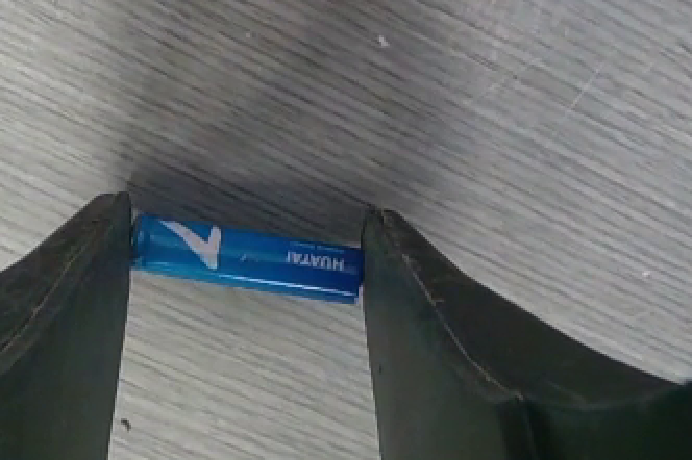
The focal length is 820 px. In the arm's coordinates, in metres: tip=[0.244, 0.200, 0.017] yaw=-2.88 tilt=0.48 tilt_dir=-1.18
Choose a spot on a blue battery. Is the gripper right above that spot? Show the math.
Blue battery: pixel (196, 250)
Going straight down, the gripper lands at: (246, 218)
Gap right in the picture ≈ -0.008 m
Gap up in the picture ≈ -0.004 m
Picture right, in the arm's axes = (cos(yaw), sin(yaw)) = (cos(-2.88), sin(-2.88)) = (-0.966, -0.259)
Picture up, in the arm's axes = (-sin(yaw), cos(yaw)) = (0.259, -0.966)
Move = gap right × picture right + gap up × picture up = -0.008 × (-0.966, -0.259) + (-0.004) × (0.259, -0.966) = (0.007, 0.006) m
Goal = tip + move = (0.244, 0.200) + (0.007, 0.006) = (0.251, 0.206) m
Distance to move = √(0.007² + 0.006²) = 0.009 m
Lined up (within 0.02 m)? 0.009 < 0.02, so yes
